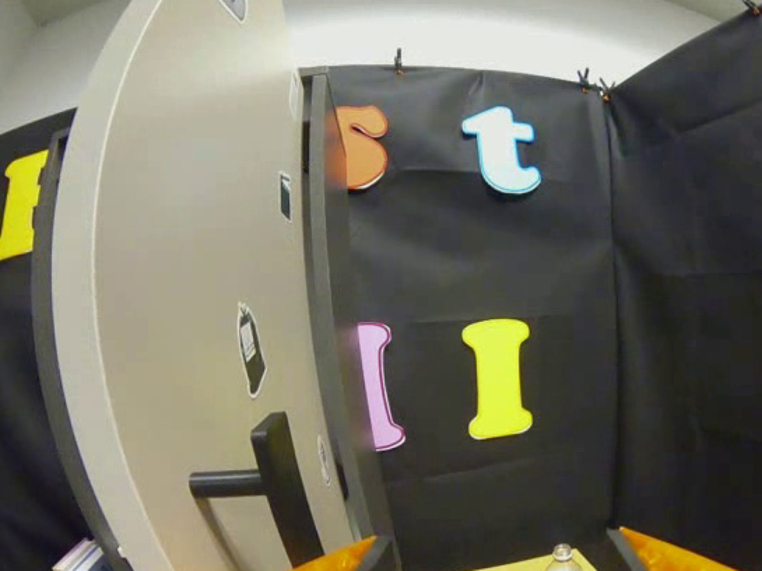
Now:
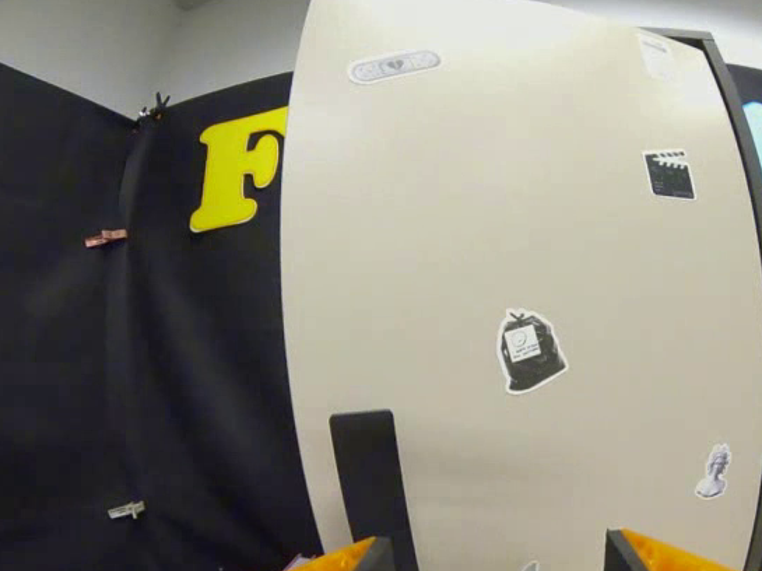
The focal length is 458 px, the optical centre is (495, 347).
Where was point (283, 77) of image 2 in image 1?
[78, 109]
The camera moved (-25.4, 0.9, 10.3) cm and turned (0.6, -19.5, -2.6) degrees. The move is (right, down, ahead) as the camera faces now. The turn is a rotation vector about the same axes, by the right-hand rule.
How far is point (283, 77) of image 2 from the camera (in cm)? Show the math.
Match in image 1: (78, 109)
Lens distortion: too large to triangulate
Depth by eye ≈ 80.8 cm
